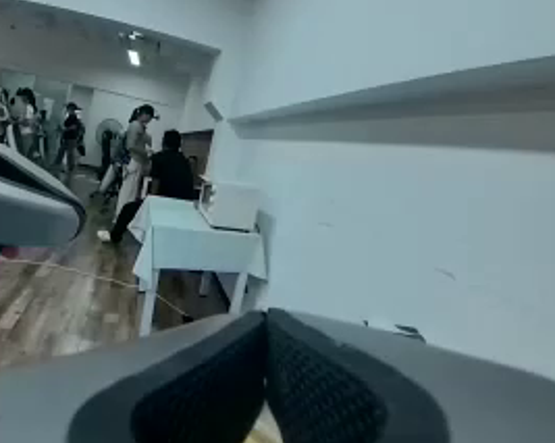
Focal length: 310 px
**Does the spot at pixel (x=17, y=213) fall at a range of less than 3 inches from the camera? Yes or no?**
no

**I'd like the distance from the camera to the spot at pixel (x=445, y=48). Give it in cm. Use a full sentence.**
From where the picture was taken, the spot at pixel (x=445, y=48) is about 63 centimetres away.

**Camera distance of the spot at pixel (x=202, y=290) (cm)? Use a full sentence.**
The camera sees the spot at pixel (x=202, y=290) at a depth of 252 centimetres.

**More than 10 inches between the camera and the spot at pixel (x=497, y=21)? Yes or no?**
yes

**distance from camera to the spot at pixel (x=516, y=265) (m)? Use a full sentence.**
Seen from the camera, the spot at pixel (x=516, y=265) lies at a depth of 0.62 metres.

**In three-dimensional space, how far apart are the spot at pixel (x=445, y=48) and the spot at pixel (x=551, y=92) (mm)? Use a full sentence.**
Measured in 3D, the distance from the spot at pixel (x=445, y=48) to the spot at pixel (x=551, y=92) is 266 millimetres.

